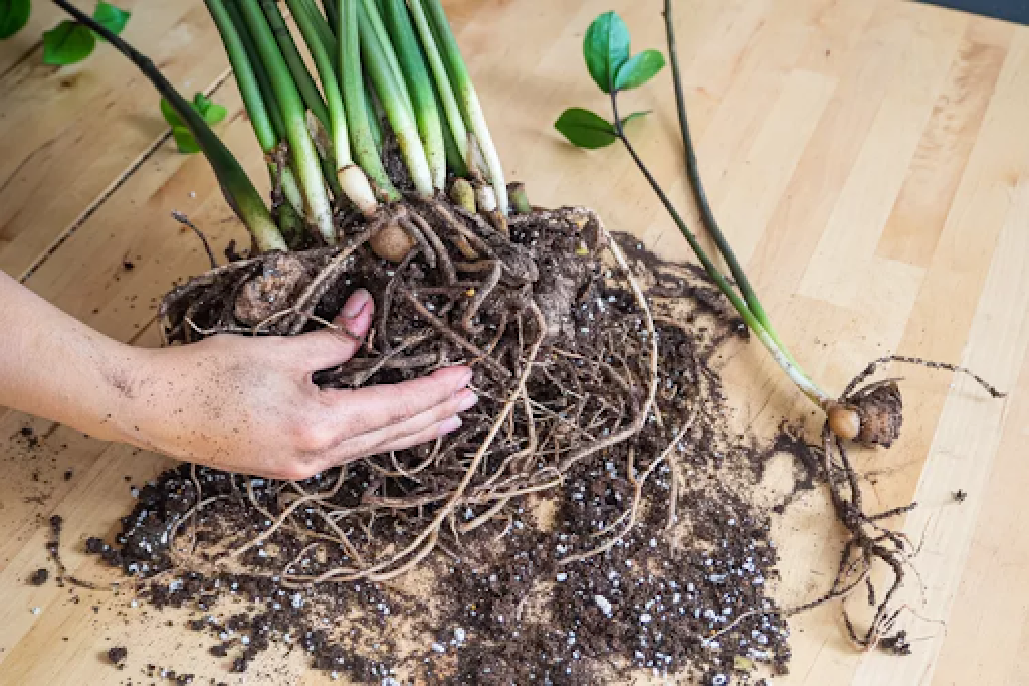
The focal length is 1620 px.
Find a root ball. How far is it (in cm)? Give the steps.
Location: (881, 415)
Edge pixels: (875, 443), (889, 383)
Apparent span = sqrt((889 - 875)**2 + (443 - 383)**2) = 62 px
Physical span ~ 3.1 cm
Depth = focal length * physical span / apparent span = 1620 * 3.1 / 62 = 81.0 cm
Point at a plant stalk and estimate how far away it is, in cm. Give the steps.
Location: (720, 278)
Edge pixels: (611, 89), (820, 407)
Apparent span = sqrt((820 - 611)**2 + (407 - 89)**2) = 381 px
Physical span ~ 19.9 cm
Depth = focal length * physical span / apparent span = 1620 * 19.9 / 381 = 84.6 cm
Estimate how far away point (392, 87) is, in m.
0.782
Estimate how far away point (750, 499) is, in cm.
81.8
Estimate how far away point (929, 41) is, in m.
1.043
